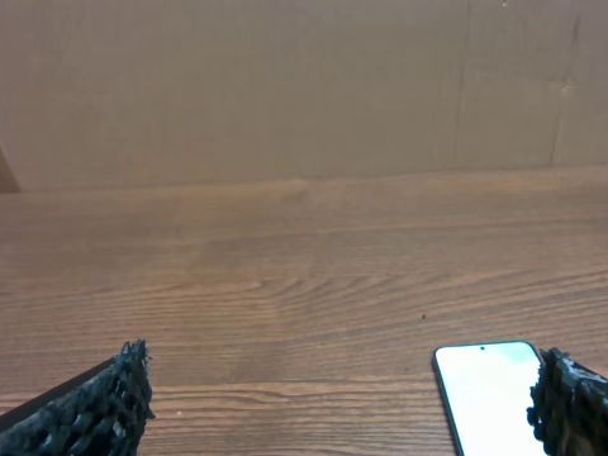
Input: Determine if the end effector, advanced 9in along its pointing direction, would still be short of the phone seen at column 488, row 371.
A) No
B) Yes
Output: A)
Input: Lateral shift needed to align the end effector with the phone seen at column 488, row 371?
A) right by 4in
B) left by 4in
Output: A)
